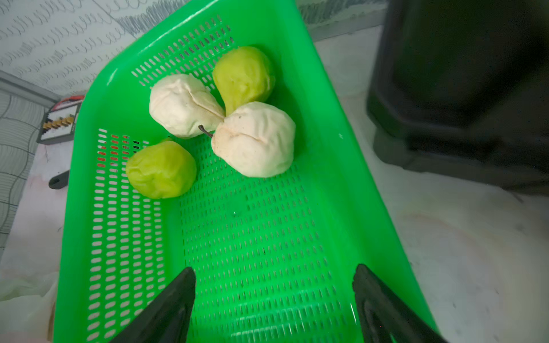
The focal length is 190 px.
what's the forward distance to the basket at [252, 237] from the fingertips along the gripper's pointing direction
Report lengths in centimeters.

Approx. 9.6 cm.

How far across, left or right, is the basket at [252, 237] from the jaws in centimeters?

Roughly 2.3 cm left for the basket at [252, 237].

